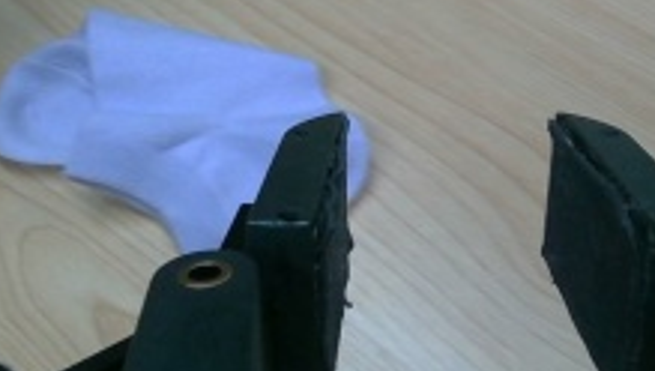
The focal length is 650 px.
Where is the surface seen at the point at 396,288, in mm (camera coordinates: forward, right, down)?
(198, 21, 31)

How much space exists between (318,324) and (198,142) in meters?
0.16

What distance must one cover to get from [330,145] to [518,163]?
0.452 ft

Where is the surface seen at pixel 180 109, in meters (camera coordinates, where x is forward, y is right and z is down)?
(0.238, -0.052, -0.028)

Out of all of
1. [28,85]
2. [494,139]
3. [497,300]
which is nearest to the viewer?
[497,300]

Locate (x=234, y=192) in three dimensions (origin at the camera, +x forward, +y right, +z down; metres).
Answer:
(0.216, -0.029, 0.002)

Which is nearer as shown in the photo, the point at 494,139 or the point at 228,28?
the point at 494,139

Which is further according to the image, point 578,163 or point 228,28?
point 228,28

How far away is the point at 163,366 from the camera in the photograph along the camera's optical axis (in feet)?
0.20

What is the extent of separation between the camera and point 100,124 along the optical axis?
0.23 meters

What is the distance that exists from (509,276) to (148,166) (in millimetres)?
122

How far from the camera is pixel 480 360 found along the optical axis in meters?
0.18

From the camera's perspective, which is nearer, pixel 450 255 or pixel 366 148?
pixel 450 255

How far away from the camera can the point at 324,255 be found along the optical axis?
0.08 m

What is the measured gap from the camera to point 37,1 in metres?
0.30

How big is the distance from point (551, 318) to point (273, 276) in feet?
0.44

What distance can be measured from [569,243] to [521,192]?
12.2 centimetres

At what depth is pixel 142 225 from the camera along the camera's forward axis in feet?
0.74

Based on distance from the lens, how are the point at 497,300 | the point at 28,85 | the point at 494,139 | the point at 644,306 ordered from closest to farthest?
the point at 644,306, the point at 497,300, the point at 494,139, the point at 28,85

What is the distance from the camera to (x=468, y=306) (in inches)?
7.53

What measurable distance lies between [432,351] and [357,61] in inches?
4.59

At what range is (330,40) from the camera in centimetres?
26.0

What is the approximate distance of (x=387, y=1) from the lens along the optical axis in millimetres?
268
